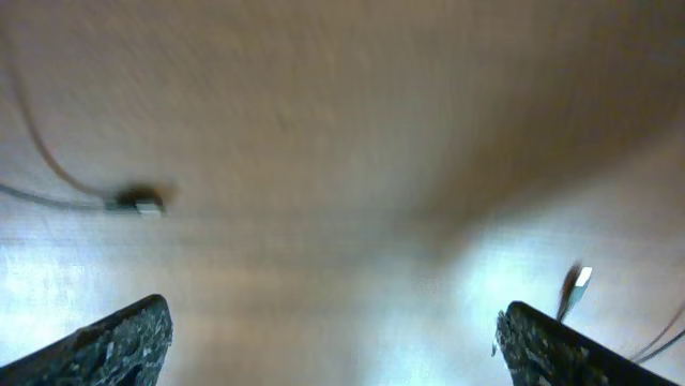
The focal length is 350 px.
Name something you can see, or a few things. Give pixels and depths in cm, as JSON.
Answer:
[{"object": "small plug", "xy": [140, 201], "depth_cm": 22.7}]

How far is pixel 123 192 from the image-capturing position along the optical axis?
22.3 cm

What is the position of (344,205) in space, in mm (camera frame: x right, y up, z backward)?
(1, -8, -249)

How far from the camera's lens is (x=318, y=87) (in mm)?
215

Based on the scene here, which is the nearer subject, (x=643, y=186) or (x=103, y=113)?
(x=103, y=113)

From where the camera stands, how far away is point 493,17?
21.2cm

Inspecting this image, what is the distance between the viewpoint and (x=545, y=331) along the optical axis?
79 mm

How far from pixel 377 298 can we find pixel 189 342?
156 mm

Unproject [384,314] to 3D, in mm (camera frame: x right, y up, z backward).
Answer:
(35, -102, -294)

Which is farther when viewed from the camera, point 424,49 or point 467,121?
point 467,121

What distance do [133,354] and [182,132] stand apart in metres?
0.164

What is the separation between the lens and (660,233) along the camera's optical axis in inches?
11.80

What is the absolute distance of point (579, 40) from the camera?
8.85 inches

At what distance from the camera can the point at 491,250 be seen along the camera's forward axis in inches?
11.11

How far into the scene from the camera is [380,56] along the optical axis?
21.3cm

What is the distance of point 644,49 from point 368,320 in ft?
0.920

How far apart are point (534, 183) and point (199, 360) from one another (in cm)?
30.4

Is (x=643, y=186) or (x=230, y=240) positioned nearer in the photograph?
(x=230, y=240)
